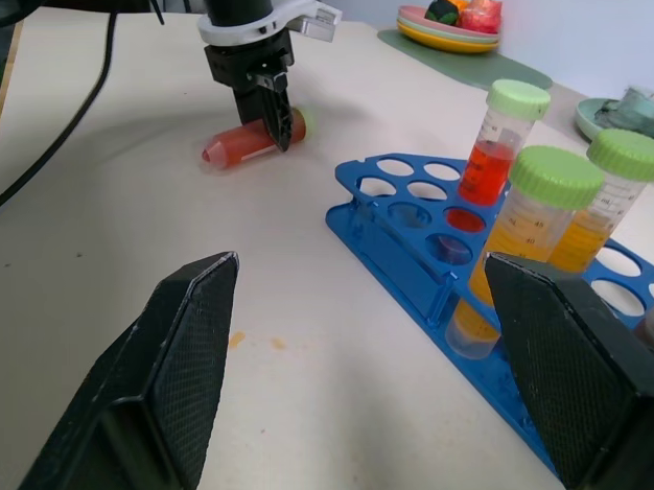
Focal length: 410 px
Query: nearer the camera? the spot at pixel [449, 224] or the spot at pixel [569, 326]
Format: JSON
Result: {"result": "spot at pixel [569, 326]"}
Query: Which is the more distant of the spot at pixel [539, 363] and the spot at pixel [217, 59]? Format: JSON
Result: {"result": "spot at pixel [217, 59]"}
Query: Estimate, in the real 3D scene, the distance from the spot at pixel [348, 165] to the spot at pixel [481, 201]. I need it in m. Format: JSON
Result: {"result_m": 0.097}
